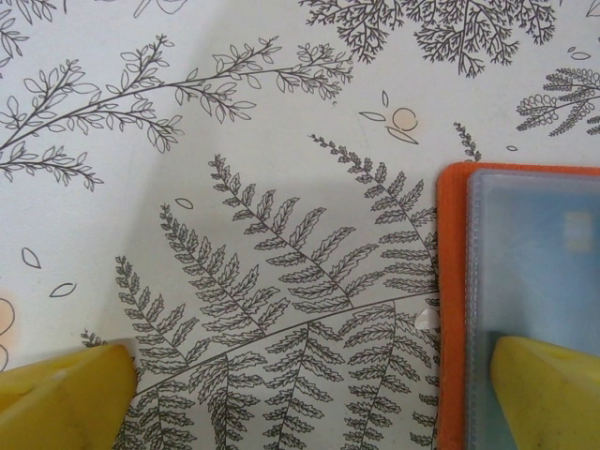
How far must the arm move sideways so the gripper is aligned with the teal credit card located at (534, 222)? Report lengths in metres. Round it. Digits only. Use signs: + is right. 0.06
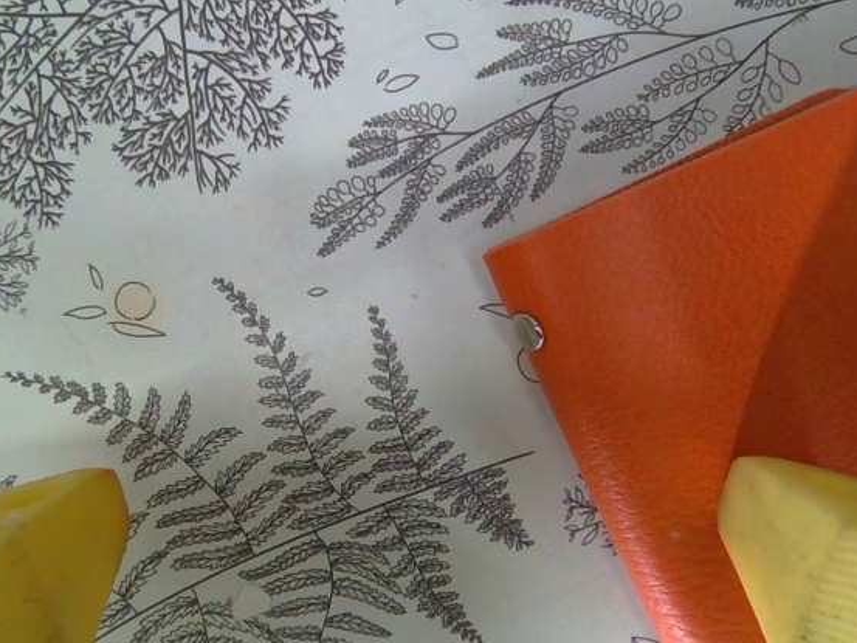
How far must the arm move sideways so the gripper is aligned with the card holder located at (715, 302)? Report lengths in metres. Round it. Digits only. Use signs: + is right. 0.04
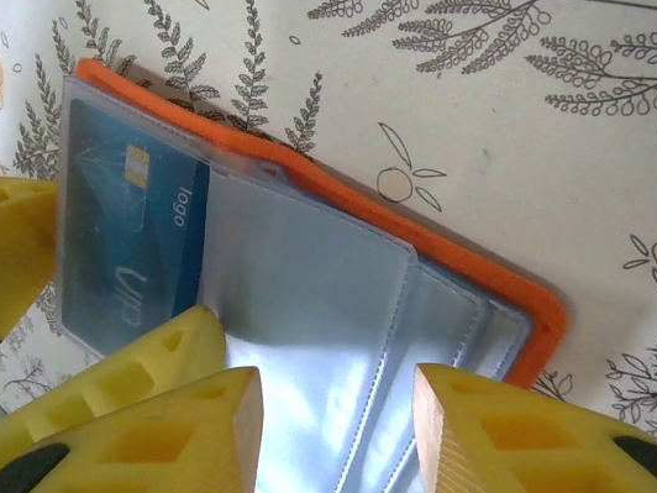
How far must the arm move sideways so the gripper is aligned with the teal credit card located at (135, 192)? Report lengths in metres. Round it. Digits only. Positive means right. -0.05
